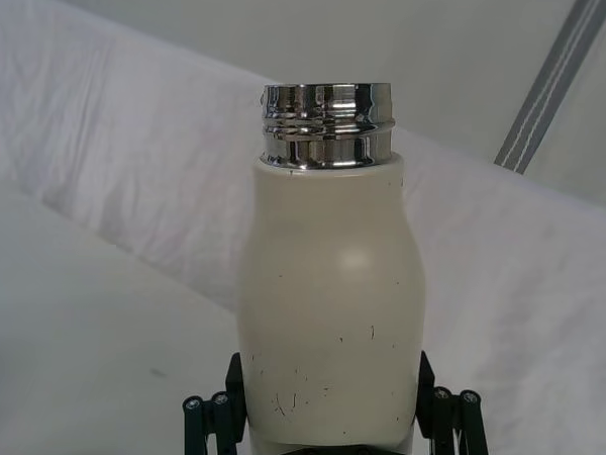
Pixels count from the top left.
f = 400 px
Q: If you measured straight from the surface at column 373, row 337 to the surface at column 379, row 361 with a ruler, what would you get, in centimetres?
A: 1.0 centimetres.
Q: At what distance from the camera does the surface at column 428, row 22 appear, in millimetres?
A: 680 millimetres.
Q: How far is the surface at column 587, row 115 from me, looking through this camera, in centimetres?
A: 61.8 centimetres.
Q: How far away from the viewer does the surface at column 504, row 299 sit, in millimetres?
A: 478 millimetres.
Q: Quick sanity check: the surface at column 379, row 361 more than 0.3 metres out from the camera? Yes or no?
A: No.
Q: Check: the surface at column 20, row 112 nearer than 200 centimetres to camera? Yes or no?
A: Yes.
